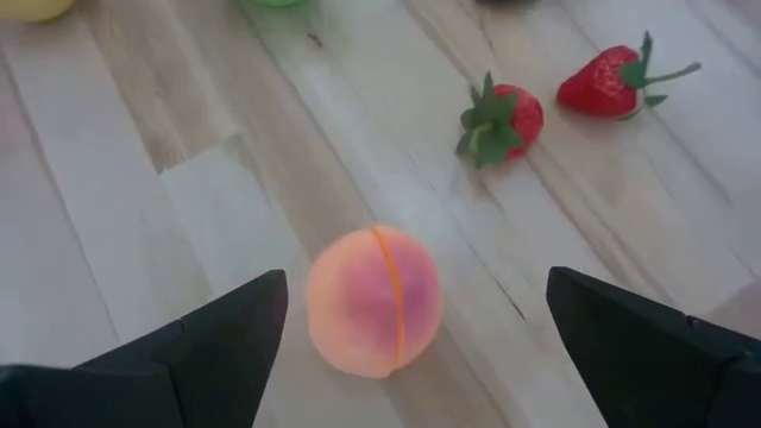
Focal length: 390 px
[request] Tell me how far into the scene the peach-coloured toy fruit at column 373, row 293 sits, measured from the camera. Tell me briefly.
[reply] It's 128 mm away.
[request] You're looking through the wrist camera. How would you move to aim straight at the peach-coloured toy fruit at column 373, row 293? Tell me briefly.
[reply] 13 mm left and 13 mm down in the gripper's frame.
